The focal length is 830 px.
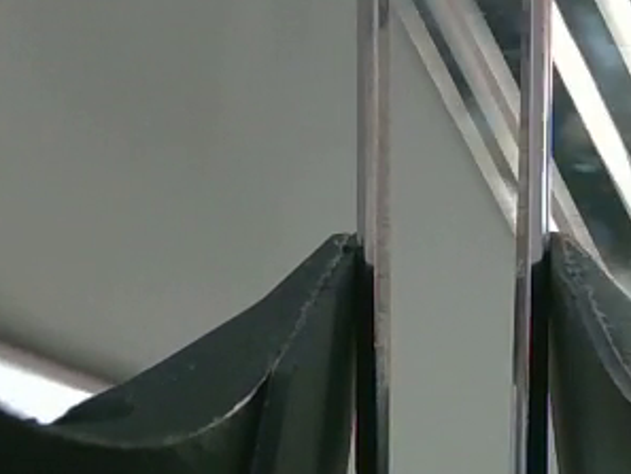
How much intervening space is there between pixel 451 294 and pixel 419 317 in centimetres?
1.5

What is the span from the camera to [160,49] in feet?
0.954

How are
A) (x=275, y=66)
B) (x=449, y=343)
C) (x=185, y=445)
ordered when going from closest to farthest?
(x=185, y=445), (x=275, y=66), (x=449, y=343)

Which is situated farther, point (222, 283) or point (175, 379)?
point (222, 283)

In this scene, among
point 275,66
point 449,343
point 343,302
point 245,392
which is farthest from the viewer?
point 449,343

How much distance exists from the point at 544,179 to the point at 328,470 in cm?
19.4

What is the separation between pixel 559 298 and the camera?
116mm

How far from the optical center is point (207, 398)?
8.3cm

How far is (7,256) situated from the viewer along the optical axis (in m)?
0.319

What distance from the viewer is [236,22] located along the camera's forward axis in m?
0.285

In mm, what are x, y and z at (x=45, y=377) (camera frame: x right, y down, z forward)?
(-96, 50, 326)

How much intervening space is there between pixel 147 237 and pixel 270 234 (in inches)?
1.73

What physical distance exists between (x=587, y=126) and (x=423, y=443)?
0.136 metres

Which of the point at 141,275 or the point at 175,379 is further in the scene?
the point at 141,275

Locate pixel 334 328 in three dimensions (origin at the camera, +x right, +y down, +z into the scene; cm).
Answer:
(0.3, 1.2, 11.5)

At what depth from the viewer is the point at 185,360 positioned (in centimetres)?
9.6

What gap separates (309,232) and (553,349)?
18.4 centimetres

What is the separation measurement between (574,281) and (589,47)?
7.24 inches

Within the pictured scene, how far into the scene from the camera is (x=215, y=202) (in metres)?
0.305

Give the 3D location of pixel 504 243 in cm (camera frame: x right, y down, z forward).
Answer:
(6.9, 0.2, 29.9)

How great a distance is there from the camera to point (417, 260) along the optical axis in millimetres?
303

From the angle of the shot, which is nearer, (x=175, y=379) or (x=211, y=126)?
(x=175, y=379)

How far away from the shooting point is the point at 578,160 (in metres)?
0.286
